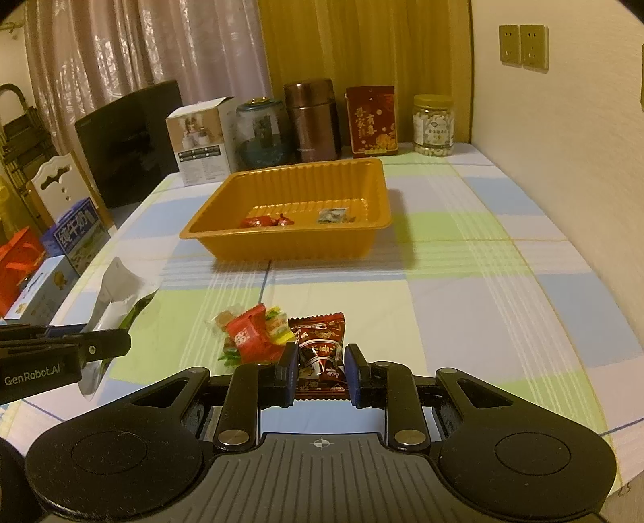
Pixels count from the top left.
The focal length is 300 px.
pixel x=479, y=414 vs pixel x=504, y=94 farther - pixel x=504, y=94
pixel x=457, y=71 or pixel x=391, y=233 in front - pixel x=391, y=233
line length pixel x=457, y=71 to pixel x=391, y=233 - 0.526 meters
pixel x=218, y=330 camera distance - 0.324 meters
